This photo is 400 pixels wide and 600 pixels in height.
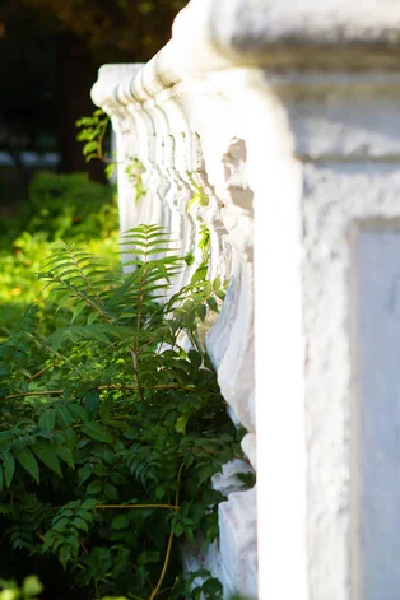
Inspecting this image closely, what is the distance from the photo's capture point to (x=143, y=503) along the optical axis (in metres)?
2.18

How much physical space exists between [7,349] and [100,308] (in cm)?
39

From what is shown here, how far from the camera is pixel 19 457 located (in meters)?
2.17

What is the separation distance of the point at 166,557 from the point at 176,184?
4.85 feet

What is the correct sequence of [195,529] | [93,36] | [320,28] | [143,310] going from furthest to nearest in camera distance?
[93,36] → [143,310] → [195,529] → [320,28]

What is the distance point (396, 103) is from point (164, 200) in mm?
2273

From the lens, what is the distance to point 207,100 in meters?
1.90

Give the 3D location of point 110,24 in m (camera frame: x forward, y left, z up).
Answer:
(13.91, 1.29, 3.95)

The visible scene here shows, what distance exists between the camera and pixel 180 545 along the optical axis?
2243 millimetres

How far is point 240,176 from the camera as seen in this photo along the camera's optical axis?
1.81 metres

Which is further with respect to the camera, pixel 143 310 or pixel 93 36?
pixel 93 36

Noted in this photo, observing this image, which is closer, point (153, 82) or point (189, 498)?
point (189, 498)

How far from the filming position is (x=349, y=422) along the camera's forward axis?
60.7 inches

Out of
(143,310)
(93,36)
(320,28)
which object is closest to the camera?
(320,28)

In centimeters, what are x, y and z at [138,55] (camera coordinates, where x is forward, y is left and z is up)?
(1489, 95, 375)

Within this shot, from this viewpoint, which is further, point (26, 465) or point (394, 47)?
point (26, 465)

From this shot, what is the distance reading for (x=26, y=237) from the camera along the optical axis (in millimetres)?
7516

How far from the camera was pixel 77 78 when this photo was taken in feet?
49.0

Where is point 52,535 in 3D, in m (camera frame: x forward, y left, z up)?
(2.12, 0.32, -0.51)

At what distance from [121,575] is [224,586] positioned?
0.27 metres

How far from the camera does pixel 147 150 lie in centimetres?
398

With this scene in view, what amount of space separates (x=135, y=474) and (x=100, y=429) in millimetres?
135

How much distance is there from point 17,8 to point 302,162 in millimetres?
16794
